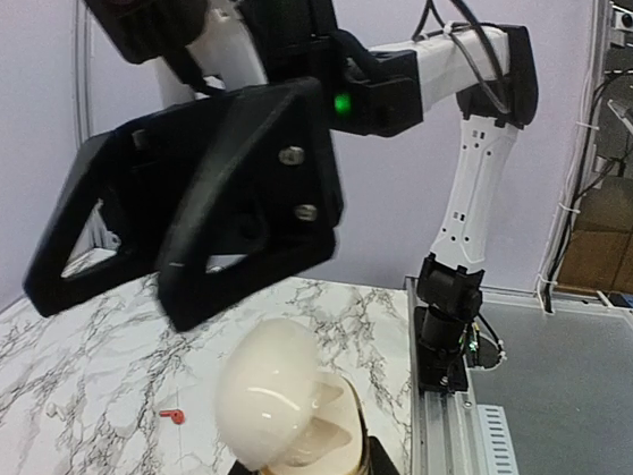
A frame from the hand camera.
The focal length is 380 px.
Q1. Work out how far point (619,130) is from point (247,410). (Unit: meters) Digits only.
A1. 0.774

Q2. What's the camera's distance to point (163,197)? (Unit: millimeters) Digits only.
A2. 159

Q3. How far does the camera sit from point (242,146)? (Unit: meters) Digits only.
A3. 0.104

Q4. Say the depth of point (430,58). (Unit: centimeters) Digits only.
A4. 26.8

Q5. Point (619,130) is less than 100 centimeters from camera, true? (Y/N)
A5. Y

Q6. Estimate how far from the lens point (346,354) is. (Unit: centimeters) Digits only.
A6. 52.3

